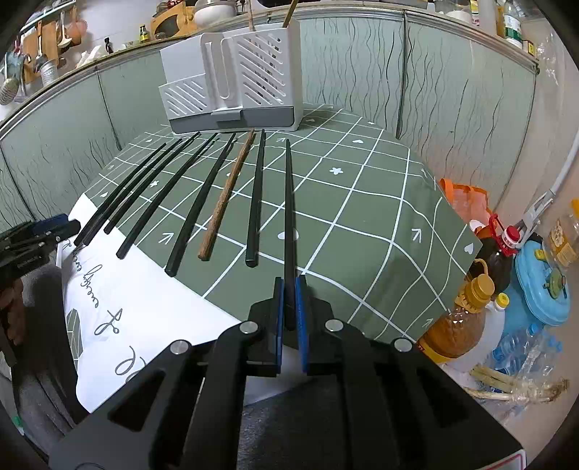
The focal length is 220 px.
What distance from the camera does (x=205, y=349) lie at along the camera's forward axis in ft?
0.236

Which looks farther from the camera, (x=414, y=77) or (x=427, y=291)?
(x=414, y=77)

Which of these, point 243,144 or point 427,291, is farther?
point 243,144

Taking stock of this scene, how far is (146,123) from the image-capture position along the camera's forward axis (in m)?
0.705

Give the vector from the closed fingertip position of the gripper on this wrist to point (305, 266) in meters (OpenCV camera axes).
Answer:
(0.011, -0.013, 0.015)

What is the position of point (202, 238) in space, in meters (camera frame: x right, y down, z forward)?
(-0.068, 0.005, 0.170)

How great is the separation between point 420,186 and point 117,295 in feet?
0.950

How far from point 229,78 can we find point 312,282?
1.013ft

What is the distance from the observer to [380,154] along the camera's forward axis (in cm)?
24.9

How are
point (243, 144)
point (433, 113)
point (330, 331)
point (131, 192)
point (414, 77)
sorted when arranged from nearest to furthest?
point (330, 331) < point (131, 192) < point (243, 144) < point (414, 77) < point (433, 113)

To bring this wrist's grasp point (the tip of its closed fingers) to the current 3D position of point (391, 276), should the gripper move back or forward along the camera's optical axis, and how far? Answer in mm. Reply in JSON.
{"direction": "forward", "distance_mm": 19}

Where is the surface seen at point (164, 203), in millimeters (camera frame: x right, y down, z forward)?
(-128, -29, 207)

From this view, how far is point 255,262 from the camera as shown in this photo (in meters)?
0.150

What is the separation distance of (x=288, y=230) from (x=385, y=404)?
13.7cm

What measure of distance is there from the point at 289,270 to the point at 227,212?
83 mm

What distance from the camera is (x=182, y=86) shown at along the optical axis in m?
0.277

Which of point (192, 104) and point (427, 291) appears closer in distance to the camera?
point (427, 291)

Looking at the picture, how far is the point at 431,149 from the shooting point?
55.2cm

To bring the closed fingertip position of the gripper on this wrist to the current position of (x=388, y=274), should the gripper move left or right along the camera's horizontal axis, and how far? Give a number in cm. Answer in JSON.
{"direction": "right", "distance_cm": 7.1}

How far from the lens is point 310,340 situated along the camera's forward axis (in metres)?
0.076

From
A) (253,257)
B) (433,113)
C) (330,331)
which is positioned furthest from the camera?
(433,113)

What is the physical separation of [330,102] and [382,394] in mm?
766

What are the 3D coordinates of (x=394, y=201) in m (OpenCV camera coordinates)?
(0.095, -0.026, 0.180)

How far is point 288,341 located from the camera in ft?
0.390

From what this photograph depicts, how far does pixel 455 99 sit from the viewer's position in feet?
1.326

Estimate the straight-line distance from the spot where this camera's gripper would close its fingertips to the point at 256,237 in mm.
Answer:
54

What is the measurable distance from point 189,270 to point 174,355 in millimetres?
95
